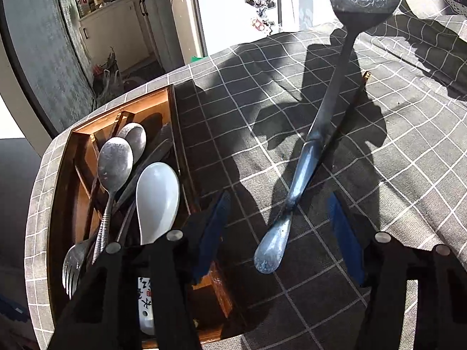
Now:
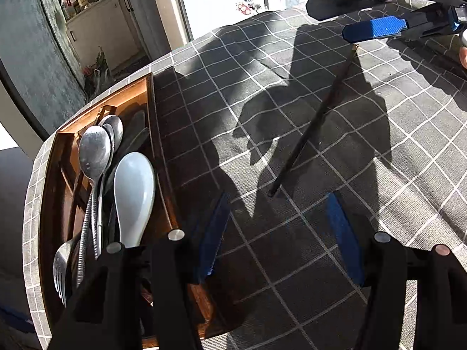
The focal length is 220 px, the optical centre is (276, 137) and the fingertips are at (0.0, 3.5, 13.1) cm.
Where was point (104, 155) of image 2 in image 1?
[126, 168]
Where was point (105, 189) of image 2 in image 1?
[125, 195]
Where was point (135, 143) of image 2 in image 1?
[157, 153]
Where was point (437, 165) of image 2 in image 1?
[436, 190]
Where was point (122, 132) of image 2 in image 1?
[146, 143]
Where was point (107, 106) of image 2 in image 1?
[125, 112]
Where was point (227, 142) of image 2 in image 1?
[247, 160]
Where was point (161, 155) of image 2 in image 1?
[186, 166]
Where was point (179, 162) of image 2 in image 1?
[200, 174]
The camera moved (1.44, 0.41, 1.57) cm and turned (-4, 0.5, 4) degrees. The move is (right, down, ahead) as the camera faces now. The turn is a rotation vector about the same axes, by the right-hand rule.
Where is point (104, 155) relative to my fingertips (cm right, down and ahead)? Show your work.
In image 1: (126, 168)
Lens distortion: too large to triangulate
Depth by eye ≈ 15.9 cm
Right of the camera ≈ -16.2 cm
Down from the camera ≈ 1.6 cm
Offset = (right, down, depth) - fingertips = (-16.2, 1.6, 15.9) - (0.0, 3.5, 13.1) = (-16.2, -1.9, 2.8) cm
Is that point where the fingertips would close? no
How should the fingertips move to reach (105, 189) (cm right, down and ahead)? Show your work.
In image 1: (125, 195)
Lens distortion: too large to triangulate
Depth by eye ≈ 13.9 cm
Right of the camera ≈ -14.4 cm
Down from the camera ≈ 4.3 cm
Offset = (right, down, depth) - fingertips = (-14.4, 4.3, 13.9) - (0.0, 3.5, 13.1) = (-14.4, 0.8, 0.8) cm
Is that point where the fingertips would close? no
